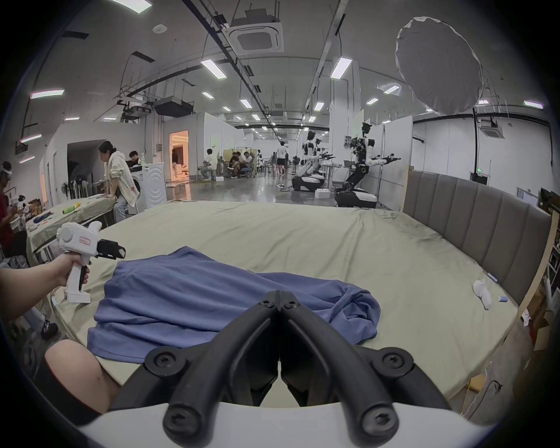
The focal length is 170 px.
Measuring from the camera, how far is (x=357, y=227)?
76.5 centimetres

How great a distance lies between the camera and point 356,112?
4893 millimetres

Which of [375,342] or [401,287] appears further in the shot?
[401,287]

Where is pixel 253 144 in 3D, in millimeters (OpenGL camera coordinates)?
(-1284, 3908, -7446)

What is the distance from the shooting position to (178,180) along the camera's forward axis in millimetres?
6521

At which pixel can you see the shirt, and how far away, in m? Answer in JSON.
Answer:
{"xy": [211, 297], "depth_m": 0.299}

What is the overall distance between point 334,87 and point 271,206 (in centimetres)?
658.6

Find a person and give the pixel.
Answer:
(116,178)

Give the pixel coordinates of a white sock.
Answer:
(482, 292)

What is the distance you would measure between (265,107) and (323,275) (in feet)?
30.055

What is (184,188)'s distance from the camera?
15.491 ft

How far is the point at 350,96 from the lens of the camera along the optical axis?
4706 millimetres

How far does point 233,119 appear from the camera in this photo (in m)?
7.211

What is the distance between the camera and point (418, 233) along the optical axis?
2.268ft

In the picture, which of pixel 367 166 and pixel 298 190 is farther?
pixel 298 190

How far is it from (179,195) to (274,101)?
7031mm

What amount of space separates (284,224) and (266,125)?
7.974 metres

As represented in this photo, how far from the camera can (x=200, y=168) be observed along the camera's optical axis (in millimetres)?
6317

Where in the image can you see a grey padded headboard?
(473, 217)

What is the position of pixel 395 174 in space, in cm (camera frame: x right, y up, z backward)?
(212.1, 91.3, -250.3)

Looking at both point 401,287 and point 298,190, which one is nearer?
point 401,287
